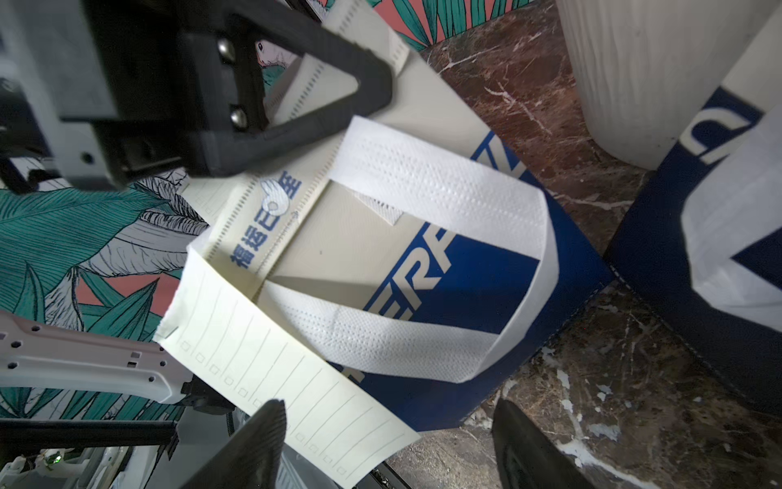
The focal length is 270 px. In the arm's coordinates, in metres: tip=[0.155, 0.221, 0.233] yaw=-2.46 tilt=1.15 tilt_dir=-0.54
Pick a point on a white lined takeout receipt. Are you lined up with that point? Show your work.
White lined takeout receipt: pixel (275, 382)
Going straight down, the gripper lands at: (541, 427)
Offset right in the image ≈ -0.074 m
Offset up in the image ≈ 0.014 m
Image right, in the arm's axes = (cos(yaw), sin(yaw)) = (cos(-2.46), sin(-2.46)) = (-0.777, -0.630)
Image up, in the arm's axes = (-sin(yaw), cos(yaw)) = (0.630, -0.777)
Move = offset right * image right + offset up * image up = -0.074 * (-0.777, -0.630) + 0.014 * (0.630, -0.777) = (0.066, 0.036) m
Target = tip + move = (0.155, 0.221) + (0.066, 0.036) = (0.221, 0.257) m
Length of the move = sqrt(0.066^2 + 0.036^2) = 0.075 m
Lined up (within 0.02 m)? 0.075 >= 0.02, so no
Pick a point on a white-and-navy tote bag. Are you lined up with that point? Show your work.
White-and-navy tote bag: pixel (444, 254)
Going straight down, the gripper lands at: (541, 427)
Offset right in the image ≈ 0.013 m (measured in the arm's xy plane; from this camera angle, the point appears left of the landing spot)
Offset up in the image ≈ 0.070 m
Image right, in the arm's axes = (cos(yaw), sin(yaw)) = (cos(-2.46), sin(-2.46)) = (-0.777, -0.630)
Image up, in the arm's axes = (-sin(yaw), cos(yaw)) = (0.630, -0.777)
Move = offset right * image right + offset up * image up = 0.013 * (-0.777, -0.630) + 0.070 * (0.630, -0.777) = (0.034, -0.063) m
Target = tip + move = (0.155, 0.221) + (0.034, -0.063) = (0.189, 0.158) m
Length of the move = sqrt(0.034^2 + (-0.063)^2) = 0.072 m
Lined up (within 0.02 m)? 0.072 >= 0.02, so no
